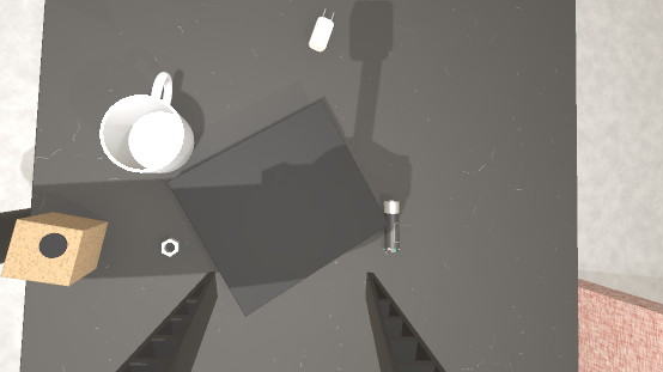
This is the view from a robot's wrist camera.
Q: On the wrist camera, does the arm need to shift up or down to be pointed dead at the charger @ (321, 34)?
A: Up.
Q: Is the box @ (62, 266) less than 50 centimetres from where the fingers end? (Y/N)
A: Y.
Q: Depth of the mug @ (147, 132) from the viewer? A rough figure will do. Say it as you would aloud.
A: Forty-three centimetres.
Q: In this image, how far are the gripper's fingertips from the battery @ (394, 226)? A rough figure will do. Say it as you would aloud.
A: Thirty-four centimetres.
